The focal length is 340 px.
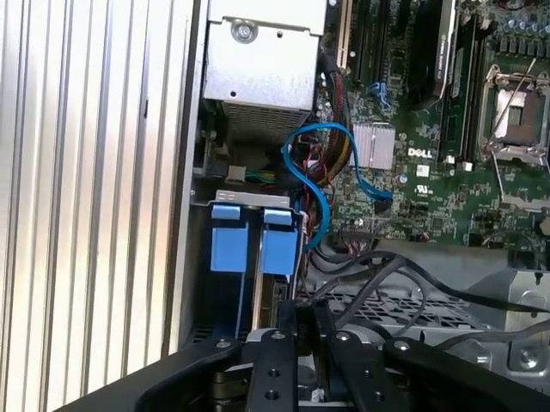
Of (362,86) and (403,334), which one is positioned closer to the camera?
(403,334)

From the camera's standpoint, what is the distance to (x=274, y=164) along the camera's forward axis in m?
0.315

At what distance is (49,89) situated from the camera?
0.332 m

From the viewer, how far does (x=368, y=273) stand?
0.355 metres

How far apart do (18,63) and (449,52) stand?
39.8cm

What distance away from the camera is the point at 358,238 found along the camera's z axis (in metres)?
0.343

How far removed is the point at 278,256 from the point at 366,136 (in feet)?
0.620

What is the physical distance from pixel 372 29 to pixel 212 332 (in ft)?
1.067

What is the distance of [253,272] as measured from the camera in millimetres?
228

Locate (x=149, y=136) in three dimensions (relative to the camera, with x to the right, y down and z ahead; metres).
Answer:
(-0.128, -0.075, 0.346)

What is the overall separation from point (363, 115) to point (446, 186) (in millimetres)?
116

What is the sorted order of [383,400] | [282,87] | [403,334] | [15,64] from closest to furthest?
[383,400], [282,87], [403,334], [15,64]

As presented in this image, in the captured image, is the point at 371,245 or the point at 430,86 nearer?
the point at 430,86

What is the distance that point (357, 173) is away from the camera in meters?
0.330

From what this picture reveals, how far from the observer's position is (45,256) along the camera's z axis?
0.337 metres

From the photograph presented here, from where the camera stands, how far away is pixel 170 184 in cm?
35.0

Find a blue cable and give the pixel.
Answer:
(322, 203)

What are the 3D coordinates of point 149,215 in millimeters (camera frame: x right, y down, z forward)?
(-128, 5, 348)
